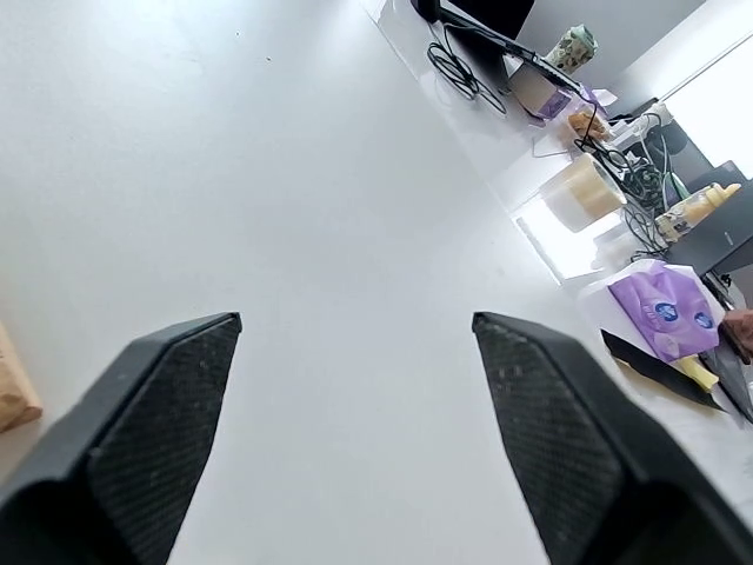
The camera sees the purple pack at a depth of 0.429 m.
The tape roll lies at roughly 0.586 m from the camera.
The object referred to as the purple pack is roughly 0.115 m long.
